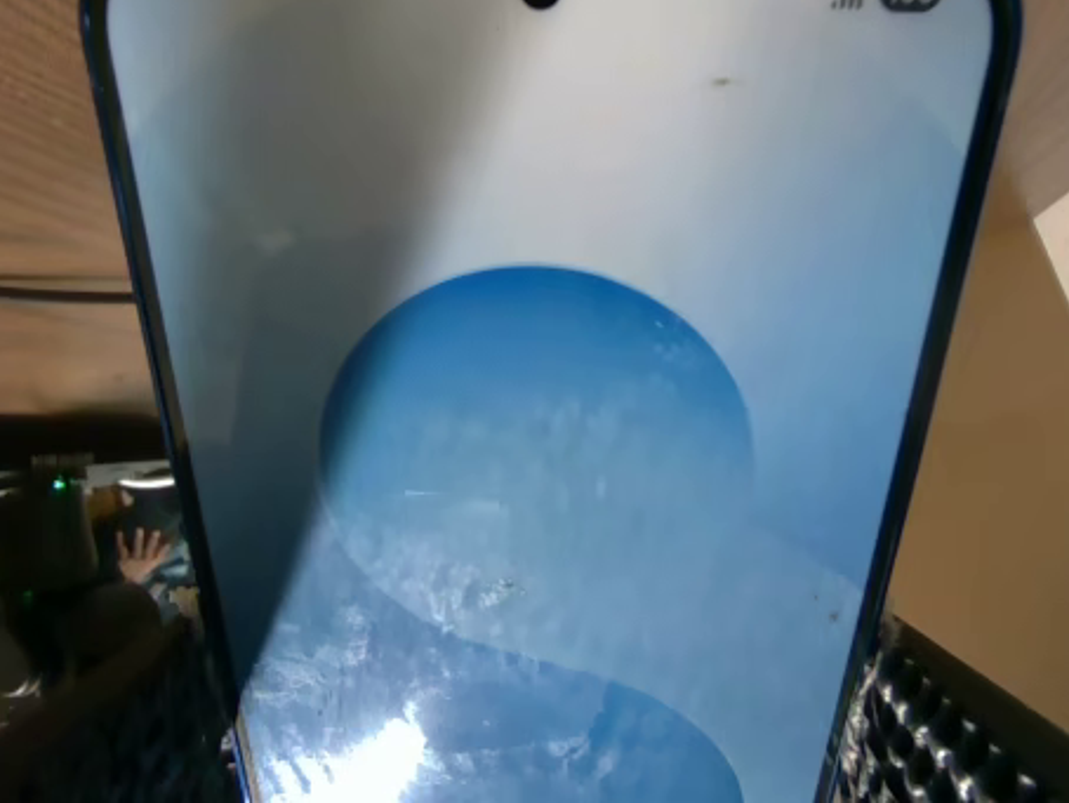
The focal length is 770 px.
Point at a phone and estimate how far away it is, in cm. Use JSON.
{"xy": [549, 198], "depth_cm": 6.5}
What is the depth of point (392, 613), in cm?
8.3
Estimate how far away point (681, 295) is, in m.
0.068
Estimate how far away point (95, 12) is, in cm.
6.1
